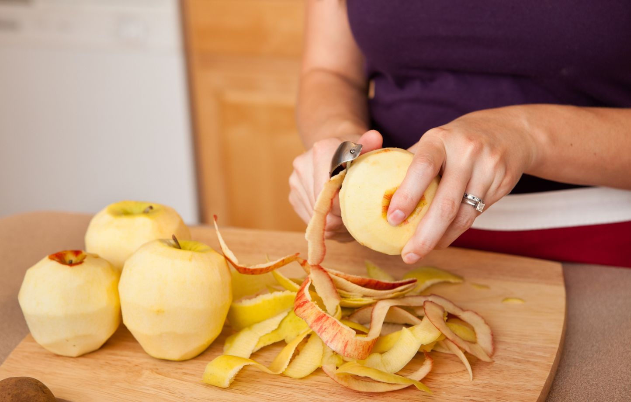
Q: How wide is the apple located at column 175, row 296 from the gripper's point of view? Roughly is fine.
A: 7 centimeters
